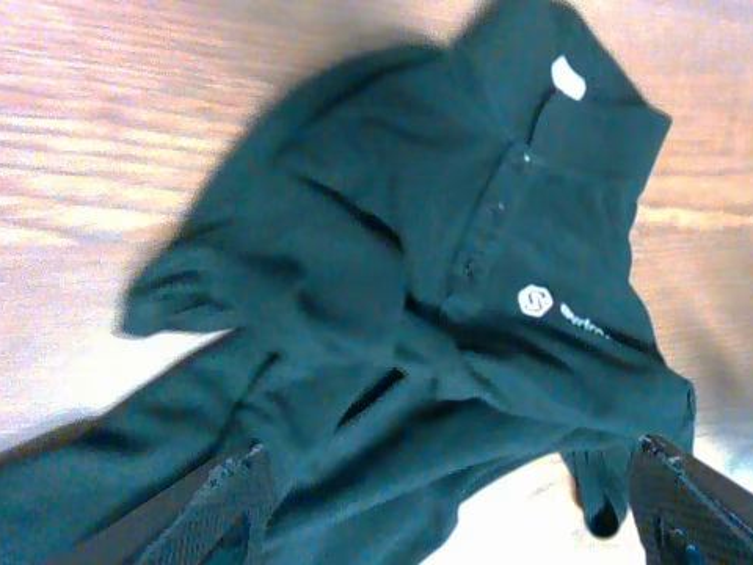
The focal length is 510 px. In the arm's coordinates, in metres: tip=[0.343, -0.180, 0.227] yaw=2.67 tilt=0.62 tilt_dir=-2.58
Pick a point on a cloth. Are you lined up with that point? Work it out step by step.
Cloth: at (397, 248)
Going straight down, the gripper lands at: (327, 363)
Offset right in the image ≈ 0.043 m
Offset up in the image ≈ 0.068 m
Image right, in the arm's axes = (cos(yaw), sin(yaw)) = (cos(2.67), sin(2.67)) = (-0.891, 0.454)
Image up, in the arm's axes = (-sin(yaw), cos(yaw)) = (-0.454, -0.891)
Move = offset right · image right + offset up · image up = 0.043 · (-0.891, 0.454) + 0.068 · (-0.454, -0.891) = (-0.069, -0.041) m
Goal = tip + move = (0.343, -0.180) + (-0.069, -0.041) = (0.274, -0.221) m
Length of the move = √((-0.069)² + (-0.041)²) = 0.080 m
Lined up (within 0.02 m)? 0.080 ≥ 0.02, so no
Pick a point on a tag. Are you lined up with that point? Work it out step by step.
Tag: at (568, 80)
Going straight down, the gripper lands at: (327, 363)
Offset right in the image ≈ 0.174 m
Offset up in the image ≈ 0.203 m
Image right, in the arm's axes = (cos(yaw), sin(yaw)) = (cos(2.67), sin(2.67)) = (-0.891, 0.454)
Image up, in the arm's axes = (-sin(yaw), cos(yaw)) = (-0.454, -0.891)
Move = offset right · image right + offset up · image up = 0.174 · (-0.891, 0.454) + 0.203 · (-0.454, -0.891) = (-0.247, -0.102) m
Goal = tip + move = (0.343, -0.180) + (-0.247, -0.102) = (0.096, -0.282) m
Length of the move = √((-0.247)² + (-0.102)²) = 0.267 m
Lined up (within 0.02 m)? 0.267 ≥ 0.02, so no
